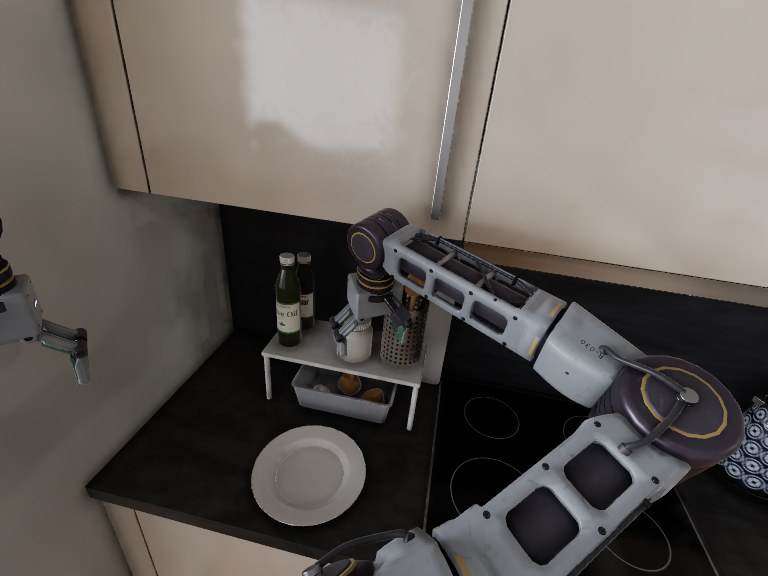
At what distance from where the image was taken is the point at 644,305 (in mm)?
1019

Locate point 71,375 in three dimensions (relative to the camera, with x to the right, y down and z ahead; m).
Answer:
(-0.594, 0.166, 0.753)

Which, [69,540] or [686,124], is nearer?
[686,124]

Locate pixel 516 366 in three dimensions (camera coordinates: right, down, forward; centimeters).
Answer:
(39.5, 23.4, 118.2)

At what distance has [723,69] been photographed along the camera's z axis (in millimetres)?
508

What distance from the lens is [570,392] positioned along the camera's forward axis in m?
0.440

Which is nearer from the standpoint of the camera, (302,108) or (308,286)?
(302,108)

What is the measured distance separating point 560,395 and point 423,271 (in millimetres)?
892

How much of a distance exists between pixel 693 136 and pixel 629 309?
0.592 metres

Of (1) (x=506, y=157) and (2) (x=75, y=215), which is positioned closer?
(1) (x=506, y=157)

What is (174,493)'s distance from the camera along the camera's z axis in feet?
2.729

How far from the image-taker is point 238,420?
1.013 metres

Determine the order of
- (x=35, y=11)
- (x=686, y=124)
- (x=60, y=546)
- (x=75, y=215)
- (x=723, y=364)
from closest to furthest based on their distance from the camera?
(x=686, y=124), (x=35, y=11), (x=75, y=215), (x=60, y=546), (x=723, y=364)

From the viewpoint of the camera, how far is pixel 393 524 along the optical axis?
81.4 cm

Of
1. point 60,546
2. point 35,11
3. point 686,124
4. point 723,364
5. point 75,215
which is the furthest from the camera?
point 723,364

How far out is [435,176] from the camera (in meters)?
0.641

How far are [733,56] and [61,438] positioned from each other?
1231mm

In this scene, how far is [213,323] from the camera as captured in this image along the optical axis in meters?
1.210

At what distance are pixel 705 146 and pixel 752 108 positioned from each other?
6.2 cm

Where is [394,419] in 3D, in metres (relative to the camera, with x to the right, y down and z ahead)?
(0.028, 0.352, 1.060)

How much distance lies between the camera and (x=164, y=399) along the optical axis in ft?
3.412

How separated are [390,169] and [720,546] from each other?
1.030 m

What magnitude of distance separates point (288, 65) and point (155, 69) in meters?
0.234
